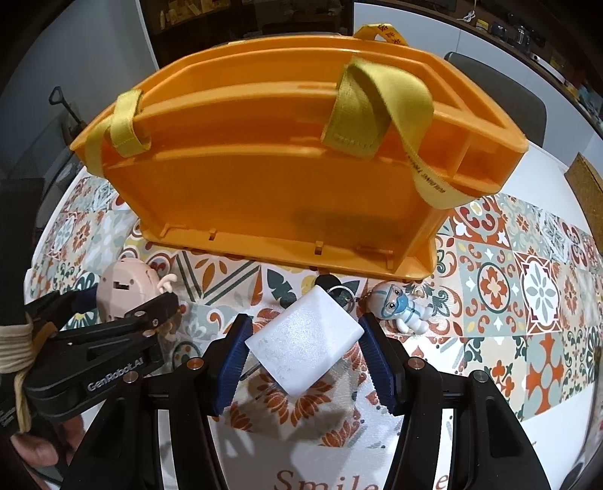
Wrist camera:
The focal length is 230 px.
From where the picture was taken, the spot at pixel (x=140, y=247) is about 0.217 m away.
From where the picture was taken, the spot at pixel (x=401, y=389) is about 0.063 m away.
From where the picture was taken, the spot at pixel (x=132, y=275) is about 0.134 m away.
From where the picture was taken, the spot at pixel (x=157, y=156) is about 0.100 m away.
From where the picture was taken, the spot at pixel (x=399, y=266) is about 0.173 m away.
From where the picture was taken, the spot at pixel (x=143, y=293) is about 0.133 m away.
